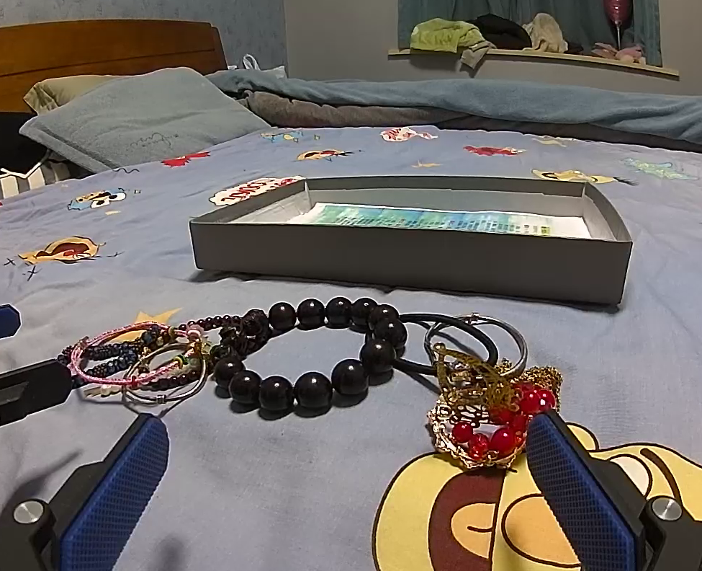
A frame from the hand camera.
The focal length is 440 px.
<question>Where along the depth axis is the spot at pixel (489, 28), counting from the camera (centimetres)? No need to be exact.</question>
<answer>210</answer>
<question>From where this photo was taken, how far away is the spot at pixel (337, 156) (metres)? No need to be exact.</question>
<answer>0.82</answer>
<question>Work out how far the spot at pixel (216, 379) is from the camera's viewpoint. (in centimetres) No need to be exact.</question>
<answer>18</answer>
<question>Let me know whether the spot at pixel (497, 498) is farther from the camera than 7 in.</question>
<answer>Nope.</answer>
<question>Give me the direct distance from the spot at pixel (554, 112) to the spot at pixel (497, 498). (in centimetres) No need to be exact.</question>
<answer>122</answer>
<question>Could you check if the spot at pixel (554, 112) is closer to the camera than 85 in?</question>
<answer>Yep.</answer>
